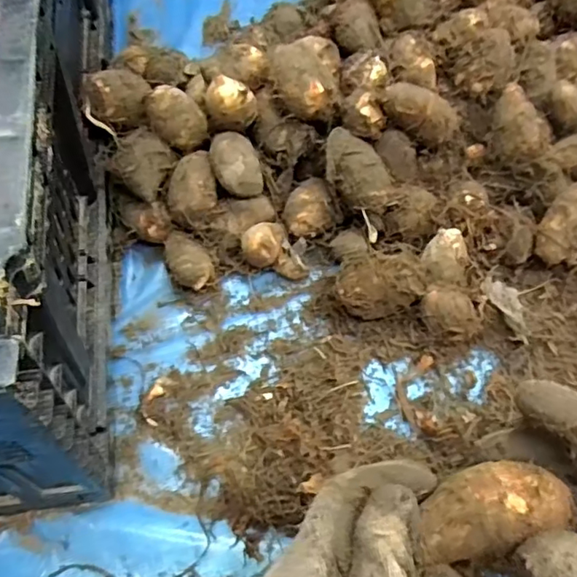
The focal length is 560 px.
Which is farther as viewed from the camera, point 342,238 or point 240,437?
point 342,238

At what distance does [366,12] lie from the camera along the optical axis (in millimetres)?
438

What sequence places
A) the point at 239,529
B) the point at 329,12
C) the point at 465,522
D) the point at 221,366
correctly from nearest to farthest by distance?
the point at 465,522 → the point at 239,529 → the point at 221,366 → the point at 329,12

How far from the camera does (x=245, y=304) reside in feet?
1.340

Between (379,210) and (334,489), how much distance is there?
207mm

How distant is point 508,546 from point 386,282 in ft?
0.576

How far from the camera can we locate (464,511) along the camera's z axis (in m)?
0.239

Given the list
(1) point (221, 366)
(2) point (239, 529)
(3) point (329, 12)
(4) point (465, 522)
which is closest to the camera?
(4) point (465, 522)

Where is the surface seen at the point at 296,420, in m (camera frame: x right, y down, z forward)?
(0.005, 0.084, 0.360)

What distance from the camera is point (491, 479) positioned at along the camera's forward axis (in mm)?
246

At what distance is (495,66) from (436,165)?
7.7 centimetres

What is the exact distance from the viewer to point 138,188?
1.267ft

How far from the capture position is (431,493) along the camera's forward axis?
253 mm

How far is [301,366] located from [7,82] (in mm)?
241

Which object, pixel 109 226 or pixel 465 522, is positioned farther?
pixel 109 226

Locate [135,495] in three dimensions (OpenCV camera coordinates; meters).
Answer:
(-0.094, 0.127, 0.346)

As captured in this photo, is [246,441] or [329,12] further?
[329,12]

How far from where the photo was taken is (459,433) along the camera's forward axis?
0.361m

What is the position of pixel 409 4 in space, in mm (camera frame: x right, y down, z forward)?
(91, -214, 423)

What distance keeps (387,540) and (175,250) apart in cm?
24.2

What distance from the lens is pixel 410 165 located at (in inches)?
16.09

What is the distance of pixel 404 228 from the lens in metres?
0.404

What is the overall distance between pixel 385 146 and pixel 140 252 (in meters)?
0.194
